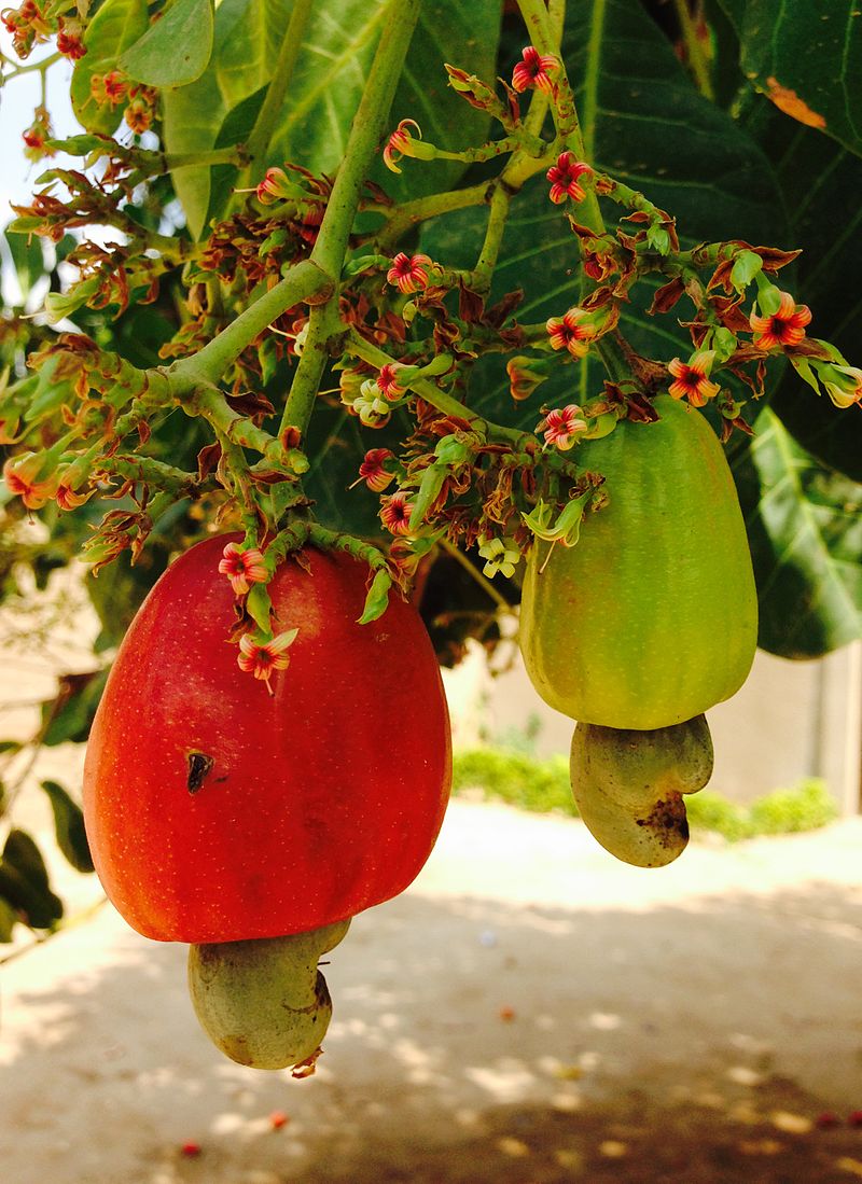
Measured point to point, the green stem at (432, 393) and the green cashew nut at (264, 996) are 11.8 cm apart.
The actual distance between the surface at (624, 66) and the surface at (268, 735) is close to 25.1 cm.
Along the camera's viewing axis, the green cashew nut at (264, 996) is 36.7 cm out.
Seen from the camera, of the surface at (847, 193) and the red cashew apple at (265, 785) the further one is the surface at (847, 193).
